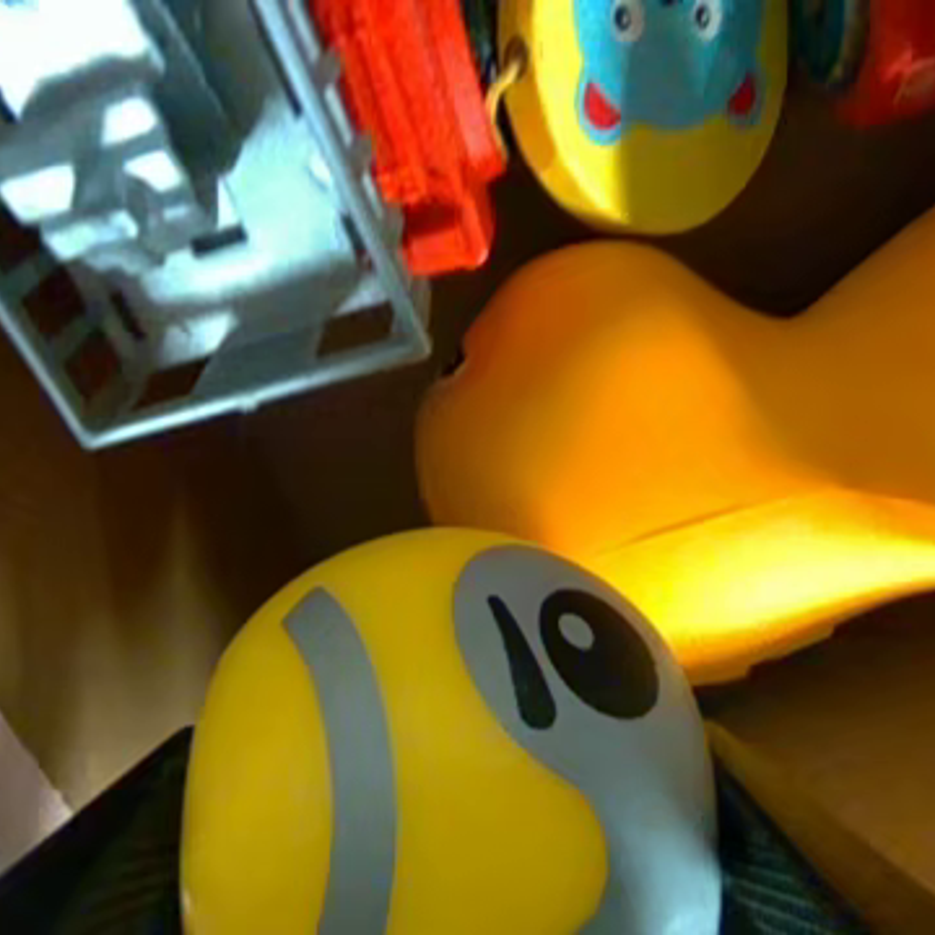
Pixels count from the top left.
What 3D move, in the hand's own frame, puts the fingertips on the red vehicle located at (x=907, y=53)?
right: 56 mm, up: 73 mm and forward: 43 mm
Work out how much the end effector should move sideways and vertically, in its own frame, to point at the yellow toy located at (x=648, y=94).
right: 27 mm and up: 68 mm
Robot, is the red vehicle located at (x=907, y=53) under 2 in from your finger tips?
no
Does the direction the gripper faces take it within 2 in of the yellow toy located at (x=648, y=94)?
no
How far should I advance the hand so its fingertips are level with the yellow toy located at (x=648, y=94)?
55 mm
